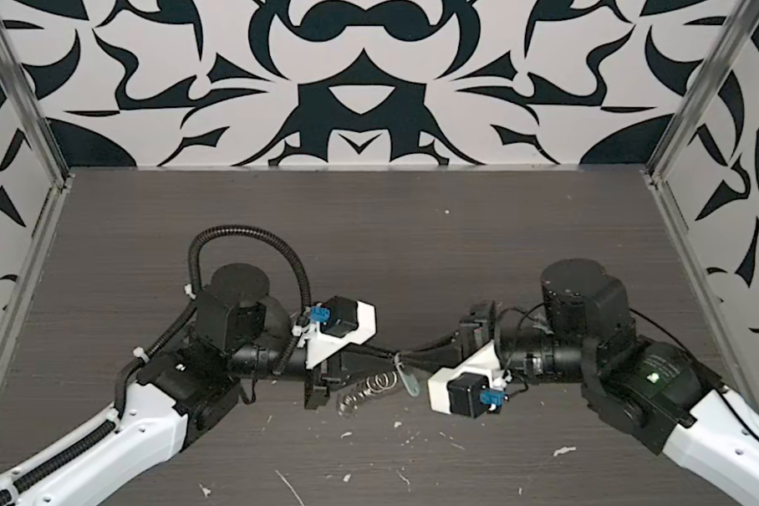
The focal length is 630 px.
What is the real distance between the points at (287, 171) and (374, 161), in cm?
17.5
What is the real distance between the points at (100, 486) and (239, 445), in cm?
40.0
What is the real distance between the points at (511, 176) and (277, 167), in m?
0.46
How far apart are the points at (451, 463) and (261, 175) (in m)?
0.63
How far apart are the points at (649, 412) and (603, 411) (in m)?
0.04
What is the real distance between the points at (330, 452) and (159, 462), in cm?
37.8
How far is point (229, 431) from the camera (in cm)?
90.3
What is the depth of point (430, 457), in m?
0.88
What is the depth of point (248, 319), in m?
0.61
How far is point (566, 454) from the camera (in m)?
0.89
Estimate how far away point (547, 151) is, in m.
1.26
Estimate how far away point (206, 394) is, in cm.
58.3
